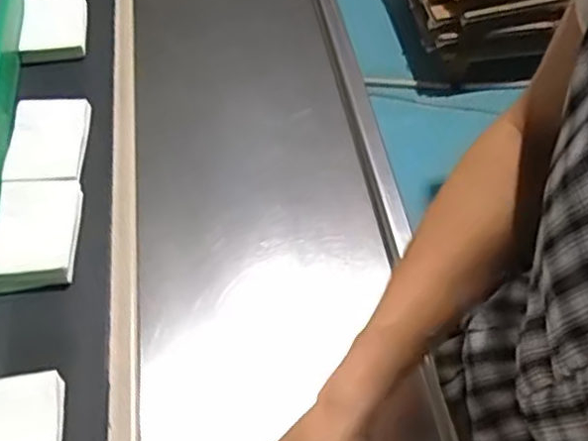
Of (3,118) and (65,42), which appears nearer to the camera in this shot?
(3,118)

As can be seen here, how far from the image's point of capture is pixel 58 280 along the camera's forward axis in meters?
0.576

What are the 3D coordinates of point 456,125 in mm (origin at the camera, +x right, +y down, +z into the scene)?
(517, -302, 2060)

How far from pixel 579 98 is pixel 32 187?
1.651ft

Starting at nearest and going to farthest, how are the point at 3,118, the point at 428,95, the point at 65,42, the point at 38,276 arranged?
1. the point at 38,276
2. the point at 3,118
3. the point at 65,42
4. the point at 428,95

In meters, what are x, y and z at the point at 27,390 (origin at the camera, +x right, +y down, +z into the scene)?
(-0.201, 0.129, 0.497)

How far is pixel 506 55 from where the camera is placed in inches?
80.41

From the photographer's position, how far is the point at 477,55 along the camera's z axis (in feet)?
6.604

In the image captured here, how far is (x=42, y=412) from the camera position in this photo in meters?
0.487

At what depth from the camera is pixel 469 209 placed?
410mm

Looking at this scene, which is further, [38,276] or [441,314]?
[38,276]

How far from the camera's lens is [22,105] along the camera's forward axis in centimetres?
67.6

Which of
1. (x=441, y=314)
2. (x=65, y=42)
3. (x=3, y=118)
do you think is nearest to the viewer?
(x=441, y=314)

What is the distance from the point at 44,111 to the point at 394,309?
0.460m

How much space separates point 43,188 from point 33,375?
19.7 centimetres

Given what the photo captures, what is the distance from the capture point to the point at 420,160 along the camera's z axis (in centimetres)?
204.2

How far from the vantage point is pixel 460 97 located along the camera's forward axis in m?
2.078

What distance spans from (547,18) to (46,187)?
1754mm

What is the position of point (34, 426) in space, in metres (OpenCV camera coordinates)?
(-0.190, 0.151, 0.482)

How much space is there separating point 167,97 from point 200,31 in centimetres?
10.4

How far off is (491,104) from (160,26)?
1.471 metres

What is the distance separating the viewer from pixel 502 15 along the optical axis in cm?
190.7

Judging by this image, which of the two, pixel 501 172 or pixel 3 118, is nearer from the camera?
pixel 501 172
